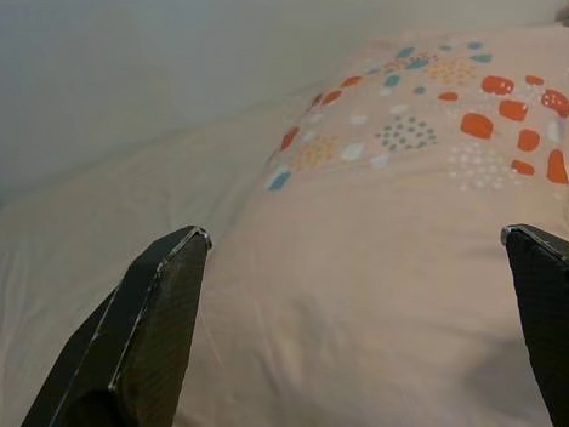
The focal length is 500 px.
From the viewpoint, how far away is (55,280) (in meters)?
0.722

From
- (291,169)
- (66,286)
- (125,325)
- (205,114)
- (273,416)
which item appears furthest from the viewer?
(205,114)

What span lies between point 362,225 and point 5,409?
1.538 feet

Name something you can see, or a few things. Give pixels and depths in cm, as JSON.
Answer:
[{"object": "pillow", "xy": [419, 217], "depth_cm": 37.3}]

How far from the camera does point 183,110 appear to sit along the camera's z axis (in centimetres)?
85.3

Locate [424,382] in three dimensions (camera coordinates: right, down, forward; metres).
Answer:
(0.087, 0.105, 0.307)

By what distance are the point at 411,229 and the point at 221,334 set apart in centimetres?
16.7

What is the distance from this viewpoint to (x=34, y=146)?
2.799 feet

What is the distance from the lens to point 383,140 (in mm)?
440

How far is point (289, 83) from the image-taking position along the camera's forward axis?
855 millimetres

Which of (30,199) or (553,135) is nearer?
(553,135)

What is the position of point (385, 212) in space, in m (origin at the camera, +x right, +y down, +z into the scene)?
(0.079, -0.001, 0.385)

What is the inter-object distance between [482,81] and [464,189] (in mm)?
155

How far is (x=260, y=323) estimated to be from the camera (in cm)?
37.7

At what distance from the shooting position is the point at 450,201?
1.233 ft

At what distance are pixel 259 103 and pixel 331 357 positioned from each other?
60.7 centimetres

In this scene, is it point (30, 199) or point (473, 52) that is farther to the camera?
point (30, 199)

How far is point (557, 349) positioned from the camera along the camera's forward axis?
83 mm
